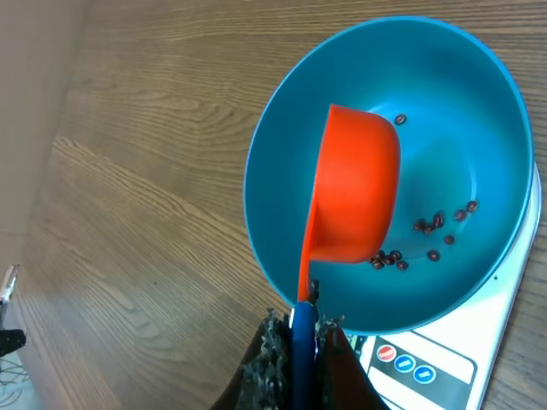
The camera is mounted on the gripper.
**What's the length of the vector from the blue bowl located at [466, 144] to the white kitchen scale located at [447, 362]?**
13.7 cm

